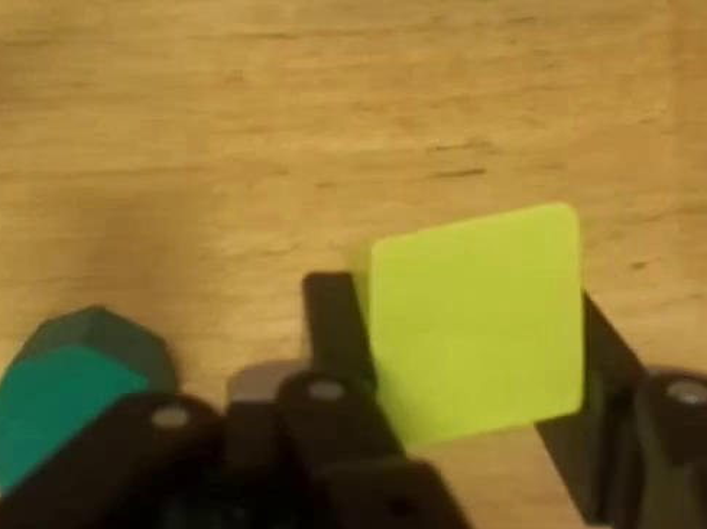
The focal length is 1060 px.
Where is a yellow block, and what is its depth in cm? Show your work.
Pixel: (472, 294)
Edges: (372, 345), (581, 306)
Apparent size = √((581 − 372)² + (345 − 306)²) = 213 px
Physical size ≈ 2.8 cm
Distance from the camera = focal length × physical size / apparent size = 1060 × 2.8 / 213 = 13.9 cm
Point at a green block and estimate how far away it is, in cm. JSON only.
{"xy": [93, 359], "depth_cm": 21.3}
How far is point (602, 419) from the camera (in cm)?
13.6
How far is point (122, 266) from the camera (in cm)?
24.9
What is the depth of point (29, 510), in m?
0.103
